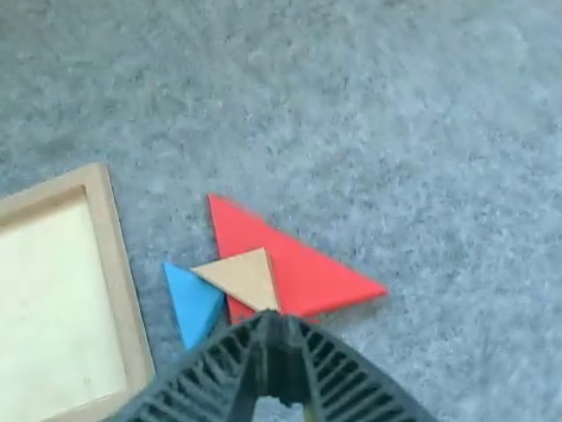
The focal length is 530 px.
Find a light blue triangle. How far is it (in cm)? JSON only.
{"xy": [197, 301], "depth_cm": 23.2}
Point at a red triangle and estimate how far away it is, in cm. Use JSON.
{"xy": [314, 284], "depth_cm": 22.8}
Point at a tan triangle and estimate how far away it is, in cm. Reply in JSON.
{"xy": [242, 277], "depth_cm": 22.7}
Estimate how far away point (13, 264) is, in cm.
25.9
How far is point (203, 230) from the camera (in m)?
0.254
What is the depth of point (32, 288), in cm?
25.3
